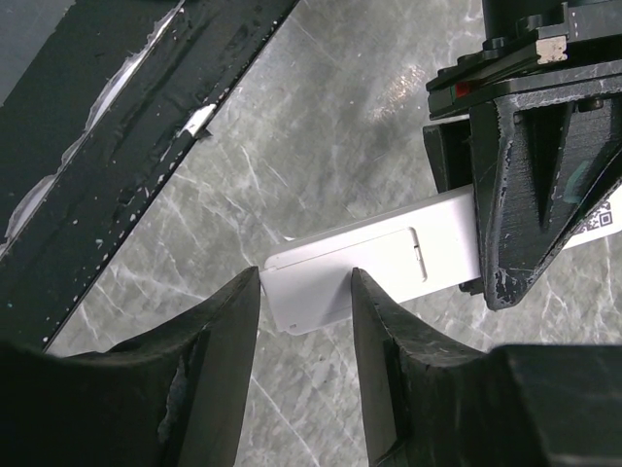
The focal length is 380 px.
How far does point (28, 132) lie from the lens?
0.276 m

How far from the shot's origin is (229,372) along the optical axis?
0.326 ft

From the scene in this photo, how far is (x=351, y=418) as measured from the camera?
366 mm

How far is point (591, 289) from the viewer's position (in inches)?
15.44

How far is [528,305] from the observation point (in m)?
0.382

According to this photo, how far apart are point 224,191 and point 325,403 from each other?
0.216 metres

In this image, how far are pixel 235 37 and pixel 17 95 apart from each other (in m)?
0.162

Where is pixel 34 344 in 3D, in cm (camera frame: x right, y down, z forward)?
(-22.7, 9.1, 30.2)

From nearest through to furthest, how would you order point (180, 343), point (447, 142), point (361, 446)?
point (180, 343) → point (447, 142) → point (361, 446)

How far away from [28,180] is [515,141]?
32.0cm

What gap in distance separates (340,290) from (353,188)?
0.628 feet

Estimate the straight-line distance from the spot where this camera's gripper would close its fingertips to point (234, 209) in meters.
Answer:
0.182

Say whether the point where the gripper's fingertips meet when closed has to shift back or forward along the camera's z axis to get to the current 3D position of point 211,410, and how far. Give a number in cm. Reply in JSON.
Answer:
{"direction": "back", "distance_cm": 6.6}

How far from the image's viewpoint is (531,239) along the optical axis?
5.74 inches

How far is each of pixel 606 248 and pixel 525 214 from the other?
32.9 cm

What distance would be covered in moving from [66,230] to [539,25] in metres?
0.322

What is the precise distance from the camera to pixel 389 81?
32.1 centimetres

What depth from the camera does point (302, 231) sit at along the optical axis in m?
0.328

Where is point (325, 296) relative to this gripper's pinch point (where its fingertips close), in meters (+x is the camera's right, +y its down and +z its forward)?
(0.008, 0.007, 0.000)

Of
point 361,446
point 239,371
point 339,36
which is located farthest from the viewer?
point 361,446

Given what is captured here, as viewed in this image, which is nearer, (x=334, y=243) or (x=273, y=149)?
(x=334, y=243)

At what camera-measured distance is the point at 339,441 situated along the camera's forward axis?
368mm

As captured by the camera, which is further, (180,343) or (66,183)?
(66,183)

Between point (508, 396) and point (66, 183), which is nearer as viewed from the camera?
point (508, 396)

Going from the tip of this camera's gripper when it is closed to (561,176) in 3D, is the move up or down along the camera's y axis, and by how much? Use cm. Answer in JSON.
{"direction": "up", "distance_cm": 3.9}

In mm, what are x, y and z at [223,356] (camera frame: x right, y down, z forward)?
(-23, 30, 93)

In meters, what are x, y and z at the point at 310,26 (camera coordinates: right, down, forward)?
(-0.006, -0.163, 0.303)
